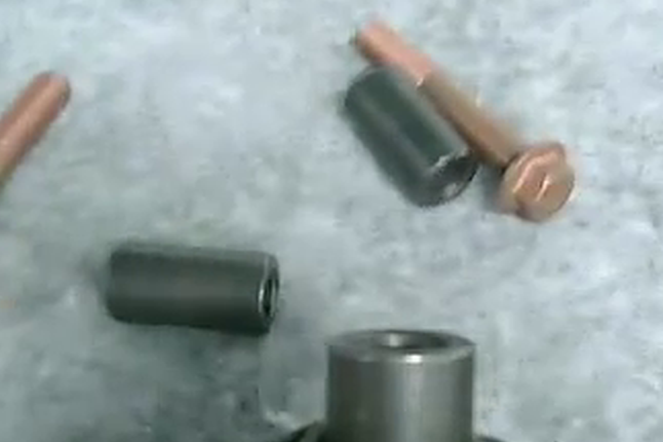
The black cylindrical metal sleeve located at (x=411, y=140) measures 18 mm across.
The longest measurement of the black cylindrical metal sleeve located at (x=411, y=140) is around 38 mm.
Measured from the camera, the black cylindrical metal sleeve located at (x=411, y=140) is 213 mm away.
